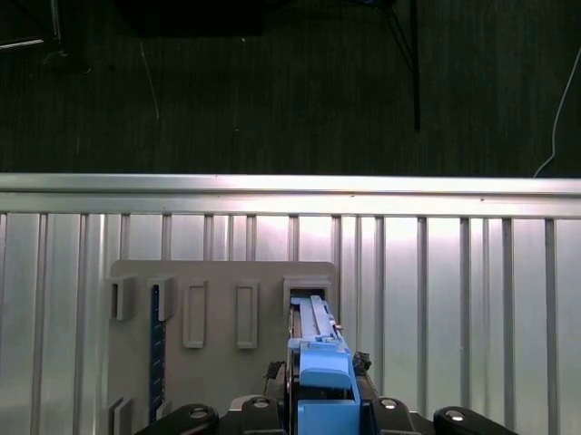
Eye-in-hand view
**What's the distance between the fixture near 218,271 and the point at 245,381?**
3.9 in

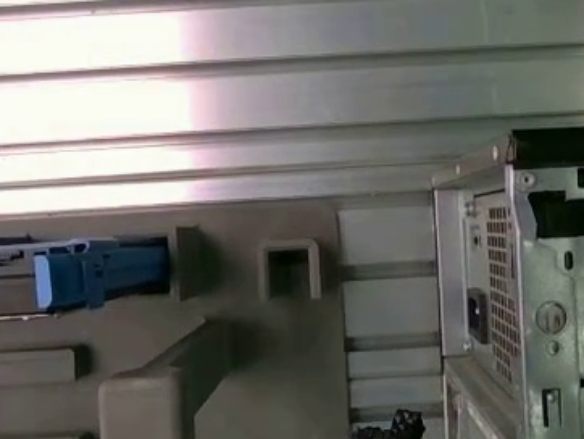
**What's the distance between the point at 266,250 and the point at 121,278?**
3.1 in

